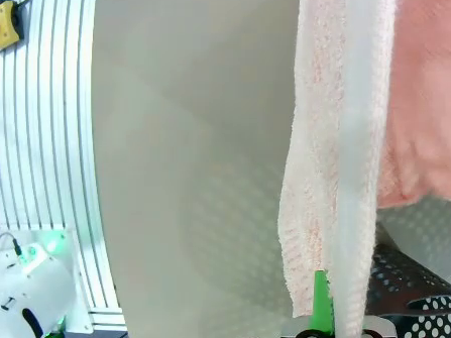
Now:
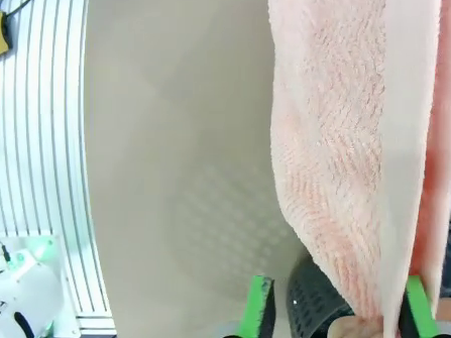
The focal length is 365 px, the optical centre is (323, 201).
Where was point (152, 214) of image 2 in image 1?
[165, 212]
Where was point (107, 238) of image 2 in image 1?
[118, 236]
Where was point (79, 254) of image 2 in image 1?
[92, 250]
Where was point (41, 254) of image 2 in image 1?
[53, 248]
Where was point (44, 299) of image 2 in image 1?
[55, 294]
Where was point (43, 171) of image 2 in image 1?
[56, 163]
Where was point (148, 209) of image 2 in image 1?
[161, 206]
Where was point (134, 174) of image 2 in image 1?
[146, 169]
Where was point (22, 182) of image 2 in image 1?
[35, 174]
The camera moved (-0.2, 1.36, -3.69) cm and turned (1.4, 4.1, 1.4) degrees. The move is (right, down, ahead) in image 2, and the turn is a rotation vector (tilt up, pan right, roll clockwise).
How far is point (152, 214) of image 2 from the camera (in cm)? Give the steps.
Match in image 1: (165, 212)
Lens distortion: too large to triangulate
Depth ≈ 50.7 cm
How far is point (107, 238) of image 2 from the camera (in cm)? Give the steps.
Match in image 1: (118, 236)
Lens distortion: too large to triangulate
Depth ≈ 49.3 cm
